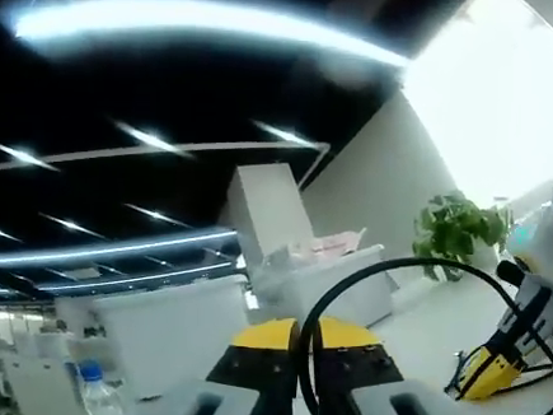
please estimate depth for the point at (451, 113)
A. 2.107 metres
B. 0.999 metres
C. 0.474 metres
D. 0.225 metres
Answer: A
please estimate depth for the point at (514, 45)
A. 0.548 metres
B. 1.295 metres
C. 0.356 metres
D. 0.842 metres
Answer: B
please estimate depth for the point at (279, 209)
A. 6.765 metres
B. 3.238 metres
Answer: B
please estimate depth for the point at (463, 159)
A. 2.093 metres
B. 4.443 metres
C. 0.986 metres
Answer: A
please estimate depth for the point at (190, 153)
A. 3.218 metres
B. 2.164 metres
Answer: A
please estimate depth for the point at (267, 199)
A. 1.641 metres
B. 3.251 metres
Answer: B
